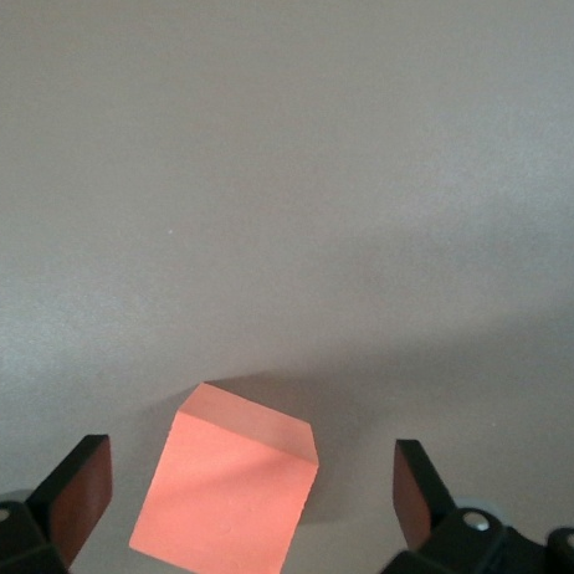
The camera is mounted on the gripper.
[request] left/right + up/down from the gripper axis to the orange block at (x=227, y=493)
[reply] Left 1.2 centimetres / down 2.7 centimetres.
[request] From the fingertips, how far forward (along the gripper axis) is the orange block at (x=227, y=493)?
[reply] Approx. 2.9 centimetres.
